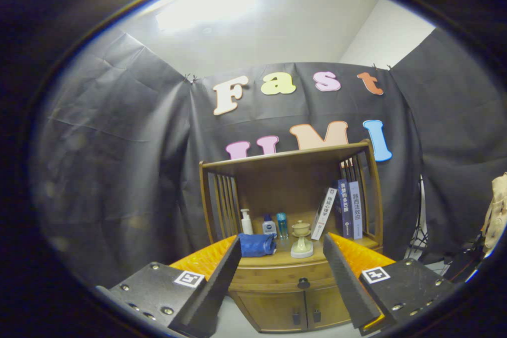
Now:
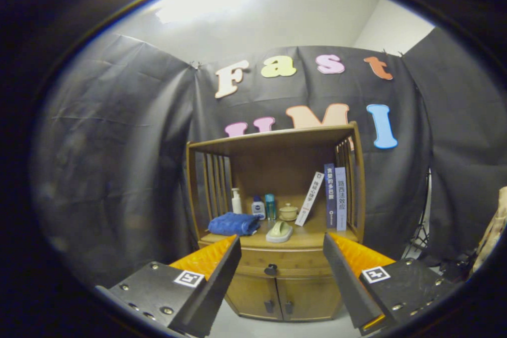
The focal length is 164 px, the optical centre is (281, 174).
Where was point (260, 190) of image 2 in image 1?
[268, 209]
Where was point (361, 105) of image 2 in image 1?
[358, 122]
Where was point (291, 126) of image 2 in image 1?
[296, 145]
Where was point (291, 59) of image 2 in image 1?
[290, 76]
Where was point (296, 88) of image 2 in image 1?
[297, 106]
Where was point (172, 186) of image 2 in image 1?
[173, 207]
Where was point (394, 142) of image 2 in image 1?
[389, 154]
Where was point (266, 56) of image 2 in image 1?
[264, 72]
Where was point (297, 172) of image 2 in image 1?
[305, 189]
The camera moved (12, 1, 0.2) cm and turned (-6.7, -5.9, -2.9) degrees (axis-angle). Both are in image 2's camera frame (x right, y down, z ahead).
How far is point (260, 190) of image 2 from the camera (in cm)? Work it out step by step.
Match in image 1: (268, 209)
Lens distortion: too large to triangulate
Depth ≈ 80.7 cm
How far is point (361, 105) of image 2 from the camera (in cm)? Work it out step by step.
Match in image 1: (358, 122)
Lens distortion: too large to triangulate
Depth ≈ 77.3 cm
